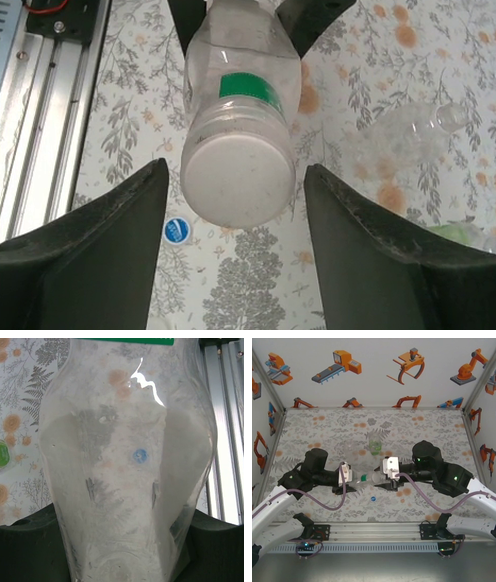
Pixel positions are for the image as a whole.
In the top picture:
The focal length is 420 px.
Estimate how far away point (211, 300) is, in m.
0.430
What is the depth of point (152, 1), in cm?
52.6
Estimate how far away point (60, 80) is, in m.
0.459
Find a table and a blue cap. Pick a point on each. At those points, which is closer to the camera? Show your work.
Table: pixel (397, 25), depth: about 64.4 cm
Blue cap: pixel (177, 230), depth: about 43.4 cm
Compare the depths: 43.4 < 64.4
Answer: blue cap
